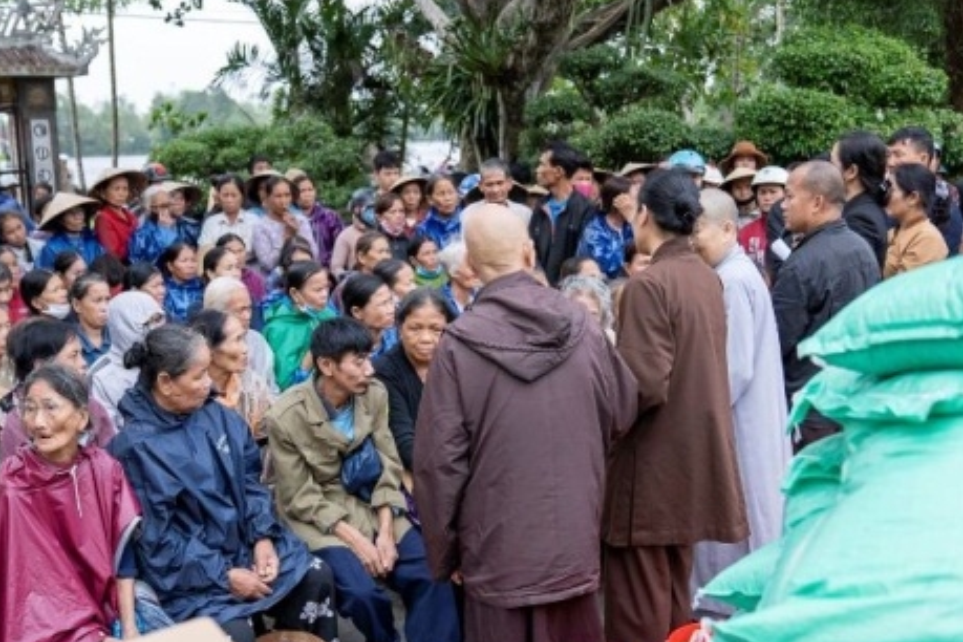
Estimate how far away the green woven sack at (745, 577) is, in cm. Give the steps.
Edges: (696, 608), (782, 539)
Physical size ≈ 19.6 cm
Size in pixels = √((782 − 696)² + (608 − 539)²) = 110 px
Focal length ≈ 1120 px
Distance from the camera = focal length × physical size / size in pixels = 1120 × 19.6 / 110 = 199.6 cm
